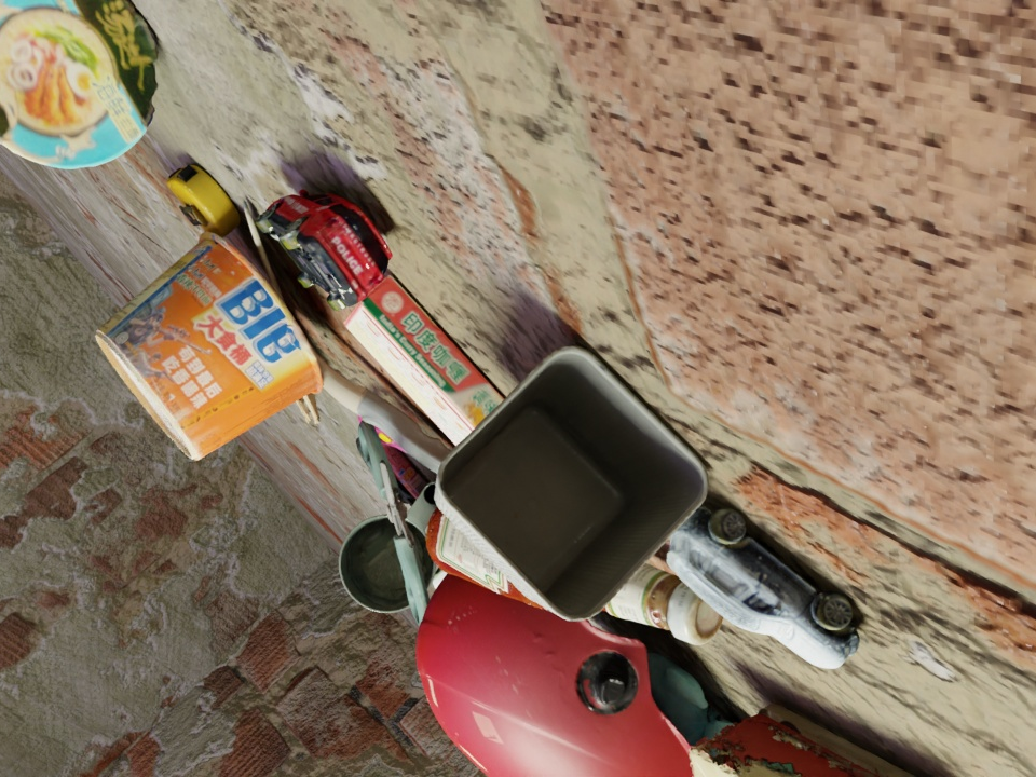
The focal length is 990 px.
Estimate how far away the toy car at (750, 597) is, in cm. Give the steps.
Edge pixels: (680, 526), (846, 660)
True size across the view: about 9.3 cm
Apparent size = sqrt((846 - 680)^2 + (660 - 526)^2) = 213 px
Depth = focal length * true size / apparent size = 990 * 9.3 / 213 = 43.2 cm
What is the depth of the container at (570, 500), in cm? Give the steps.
Edge pixels: (492, 563), (648, 407)
True size across the view: about 10.4 cm
Apparent size = sqrt((648 - 492)^2 + (563 - 407)^2) = 221 px
Depth = focal length * true size / apparent size = 990 * 10.4 / 221 = 46.6 cm
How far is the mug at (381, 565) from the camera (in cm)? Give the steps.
Edge pixels: (431, 502), (360, 605)
True size across the view: about 11.3 cm
Apparent size = sqrt((431 - 360)^2 + (605 - 502)^2) = 125 px
Depth = focal length * true size / apparent size = 990 * 11.3 / 125 = 89.5 cm
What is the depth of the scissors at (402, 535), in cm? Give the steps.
Edge pixels: (362, 422), (423, 616)
True size across the view: about 16.4 cm
Apparent size = sqrt((423 - 362)^2 + (616 - 422)^2) = 203 px
Depth = focal length * true size / apparent size = 990 * 16.4 / 203 = 80.0 cm
